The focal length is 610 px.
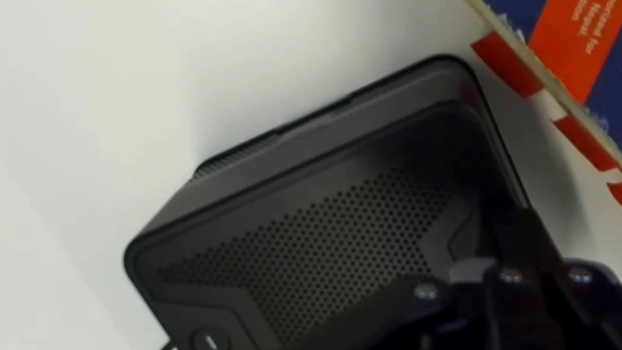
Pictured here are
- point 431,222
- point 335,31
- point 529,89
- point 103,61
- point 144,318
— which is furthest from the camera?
point 144,318

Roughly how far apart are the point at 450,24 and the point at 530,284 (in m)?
0.120

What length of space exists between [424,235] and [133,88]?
0.132 m

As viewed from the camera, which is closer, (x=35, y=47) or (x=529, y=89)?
(x=529, y=89)

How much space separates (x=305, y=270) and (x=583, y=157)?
0.380 ft

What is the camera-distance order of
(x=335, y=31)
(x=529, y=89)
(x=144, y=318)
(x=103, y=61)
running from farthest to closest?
(x=144, y=318), (x=103, y=61), (x=335, y=31), (x=529, y=89)

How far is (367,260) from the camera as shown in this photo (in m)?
0.178

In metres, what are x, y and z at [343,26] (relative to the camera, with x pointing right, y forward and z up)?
(0.012, 0.221, 0.054)

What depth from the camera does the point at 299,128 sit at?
0.218 meters

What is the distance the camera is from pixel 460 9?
8.25 inches

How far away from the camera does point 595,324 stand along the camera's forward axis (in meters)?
0.100

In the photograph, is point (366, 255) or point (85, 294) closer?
point (366, 255)

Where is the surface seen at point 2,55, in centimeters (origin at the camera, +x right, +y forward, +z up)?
(-11.5, 25.0, 4.5)

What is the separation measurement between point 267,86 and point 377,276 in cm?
9.1

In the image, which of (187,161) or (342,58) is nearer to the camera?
(342,58)

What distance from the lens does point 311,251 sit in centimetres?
18.0

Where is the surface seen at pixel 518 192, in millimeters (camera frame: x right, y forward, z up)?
(60, 168, -5)

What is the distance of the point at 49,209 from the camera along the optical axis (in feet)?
0.882

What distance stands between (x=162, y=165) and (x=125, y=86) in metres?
0.033

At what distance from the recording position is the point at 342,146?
171 mm

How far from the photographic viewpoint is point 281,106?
0.771 ft

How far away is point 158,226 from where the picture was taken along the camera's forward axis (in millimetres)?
187

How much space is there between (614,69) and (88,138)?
196 millimetres
